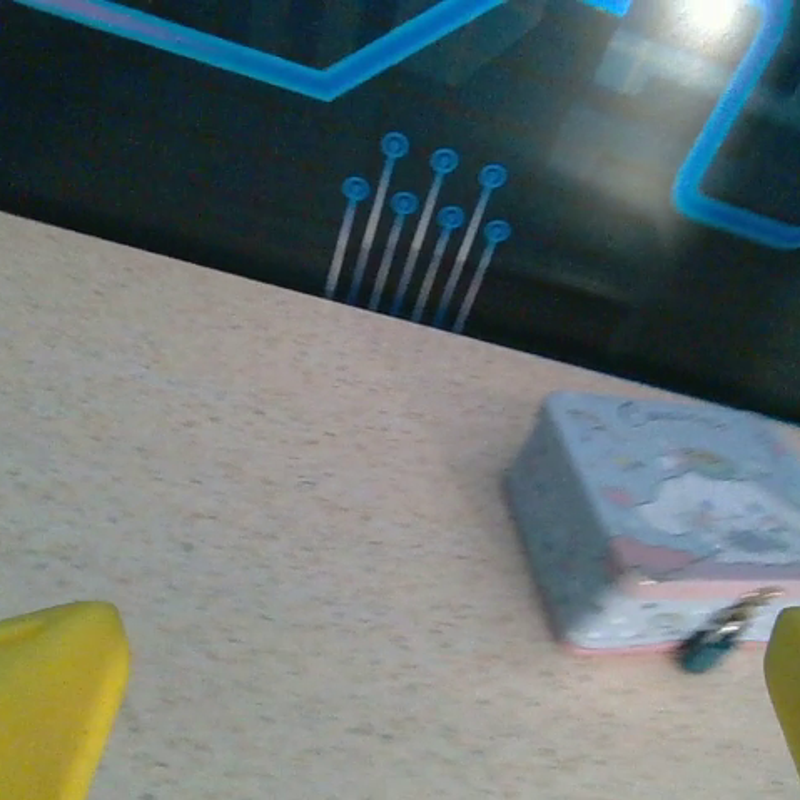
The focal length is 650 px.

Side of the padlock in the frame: right.
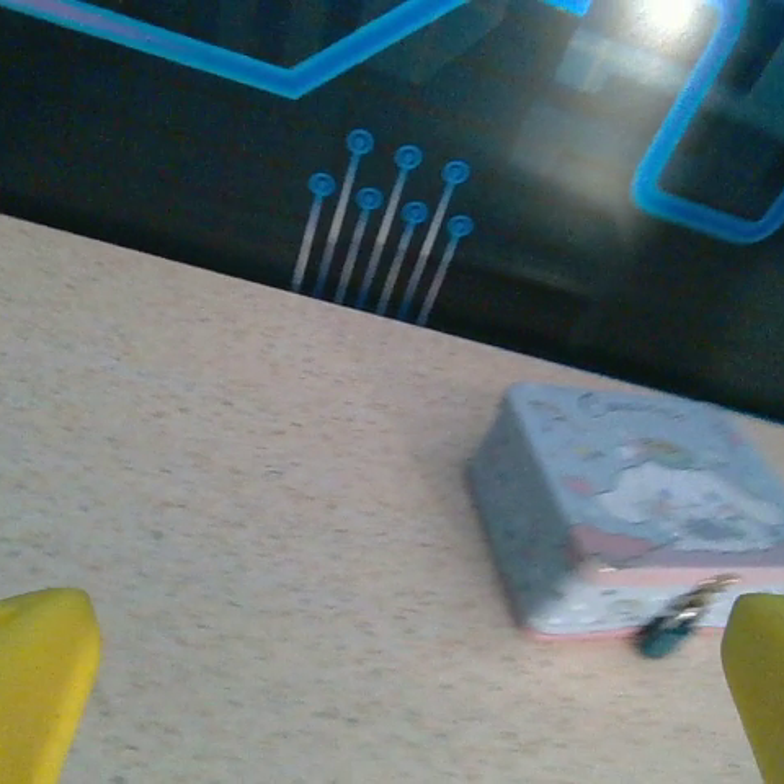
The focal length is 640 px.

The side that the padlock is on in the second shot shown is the right.
